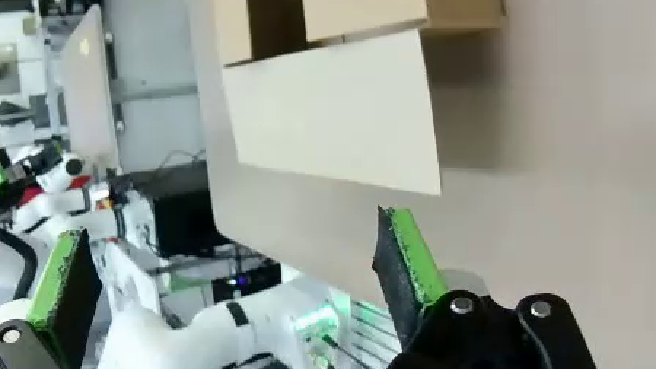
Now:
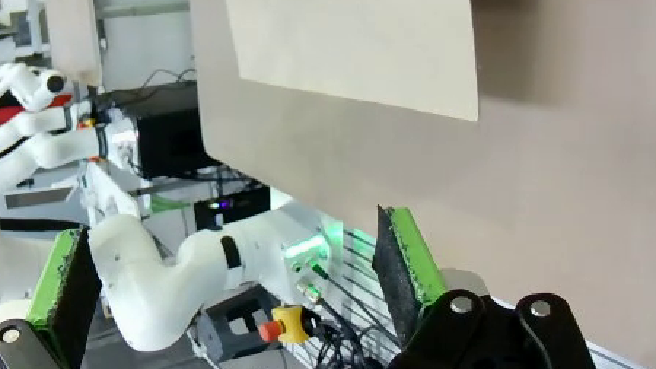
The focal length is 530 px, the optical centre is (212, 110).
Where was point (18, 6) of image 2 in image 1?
[37, 89]
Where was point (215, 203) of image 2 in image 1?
[232, 280]
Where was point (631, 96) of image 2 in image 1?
[590, 157]
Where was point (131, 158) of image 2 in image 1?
[149, 237]
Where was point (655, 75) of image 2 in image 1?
[609, 135]
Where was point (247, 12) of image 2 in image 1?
[246, 101]
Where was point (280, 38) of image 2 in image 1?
[275, 125]
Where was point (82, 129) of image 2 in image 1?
[100, 209]
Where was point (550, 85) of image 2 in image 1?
[517, 153]
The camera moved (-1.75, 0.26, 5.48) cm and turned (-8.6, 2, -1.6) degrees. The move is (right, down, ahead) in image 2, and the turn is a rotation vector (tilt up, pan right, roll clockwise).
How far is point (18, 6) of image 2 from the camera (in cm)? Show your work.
Match in image 1: (37, 89)
Lens distortion: too large to triangulate
Depth by eye ≈ 550.5 cm
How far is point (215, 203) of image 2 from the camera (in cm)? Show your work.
Match in image 1: (232, 280)
Lens distortion: small
With the camera's turn undone = (232, 280) rotated by (8.6, -2, 1.6) degrees = (210, 196)
Shift in y = 196 - 203 = -7 px, too small to triangulate
Depth by eye ≈ 223.7 cm
